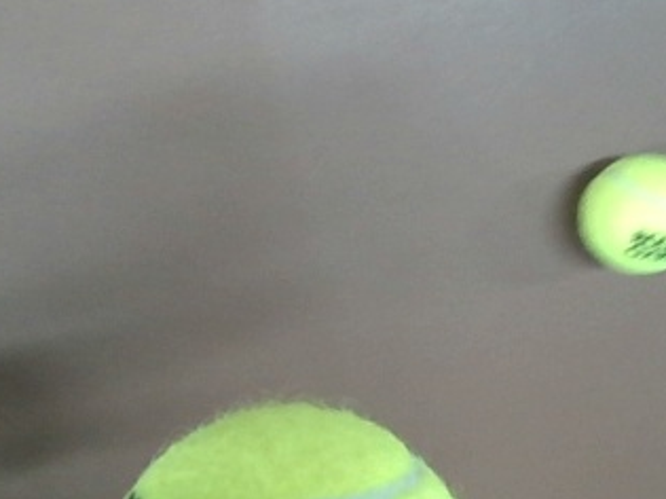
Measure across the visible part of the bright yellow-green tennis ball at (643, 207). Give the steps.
Physical size ≈ 6.6 cm
Edge pixels: (643, 155), (643, 273)
Apparent size = 273 − 155 = 118 px
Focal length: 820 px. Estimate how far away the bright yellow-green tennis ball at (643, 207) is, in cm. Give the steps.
Depth = focal length × physical size ÷ apparent size = 820 × 6.6 ÷ 118 = 45.9 cm
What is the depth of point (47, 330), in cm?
51.3
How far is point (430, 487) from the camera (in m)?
0.14
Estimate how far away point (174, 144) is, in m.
0.48
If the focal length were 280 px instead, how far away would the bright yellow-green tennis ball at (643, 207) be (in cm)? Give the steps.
Depth = focal length × physical size ÷ apparent size = 280 × 6.6 ÷ 118 = 15.7 cm
